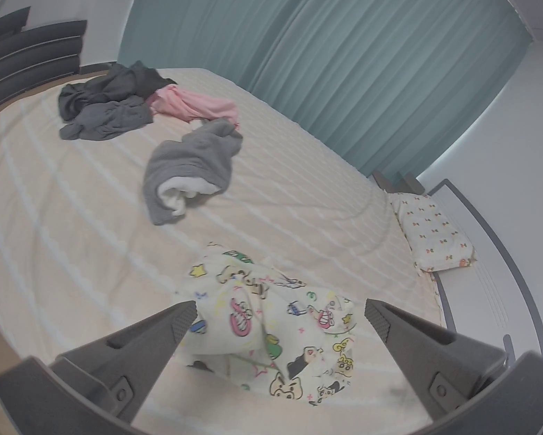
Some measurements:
1. Which is closer: the spot at pixel <152, 247>, the spot at pixel <368, 147>? Return JSON.
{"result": "spot at pixel <152, 247>"}
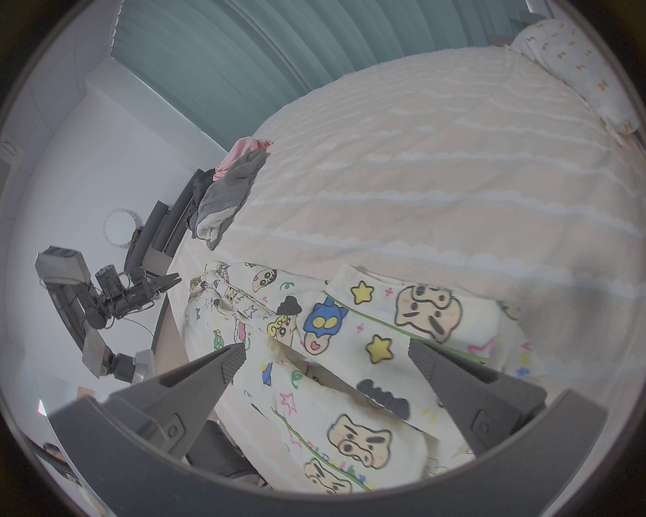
2. Which is closer: the spot at pixel <294, 338>, the spot at pixel <410, 170>? Return JSON.
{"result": "spot at pixel <294, 338>"}
